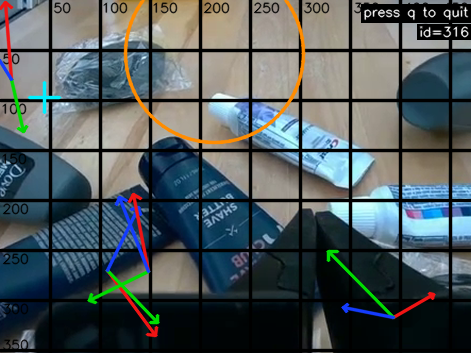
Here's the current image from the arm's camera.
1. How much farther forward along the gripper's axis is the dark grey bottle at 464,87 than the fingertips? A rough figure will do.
82 millimeters
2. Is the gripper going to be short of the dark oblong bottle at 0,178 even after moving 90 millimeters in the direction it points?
no
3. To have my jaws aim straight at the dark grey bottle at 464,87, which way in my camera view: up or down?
up
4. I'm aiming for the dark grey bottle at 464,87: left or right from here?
right
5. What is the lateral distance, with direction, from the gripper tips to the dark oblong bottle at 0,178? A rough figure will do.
left by 141 millimeters
